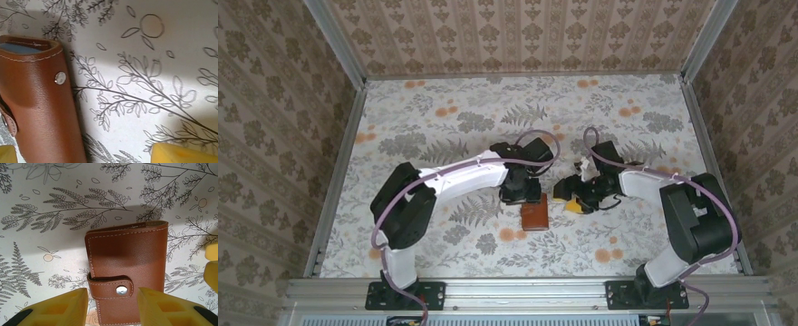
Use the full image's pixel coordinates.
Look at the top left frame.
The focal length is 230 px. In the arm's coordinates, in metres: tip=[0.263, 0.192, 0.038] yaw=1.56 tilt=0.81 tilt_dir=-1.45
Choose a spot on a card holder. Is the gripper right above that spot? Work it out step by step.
Card holder: pixel (39, 120)
Going straight down, the gripper lands at: (127, 118)
Offset right in the image ≈ -0.039 m
Offset up in the image ≈ -0.010 m
Image right, in the arm's axes = (cos(yaw), sin(yaw)) = (cos(1.56), sin(1.56)) = (0.011, 1.000)
Image up, in the arm's axes = (-sin(yaw), cos(yaw)) = (-1.000, 0.011)
Move = offset right * image right + offset up * image up = -0.039 * (0.011, 1.000) + (-0.010) * (-1.000, 0.011) = (0.010, -0.039) m
Target = tip + move = (0.263, 0.192) + (0.010, -0.039) = (0.273, 0.153) m
Distance to move = sqrt(0.010^2 + (-0.039)^2) = 0.040 m
Lined up (within 0.02 m)? 0.040 >= 0.02, so no
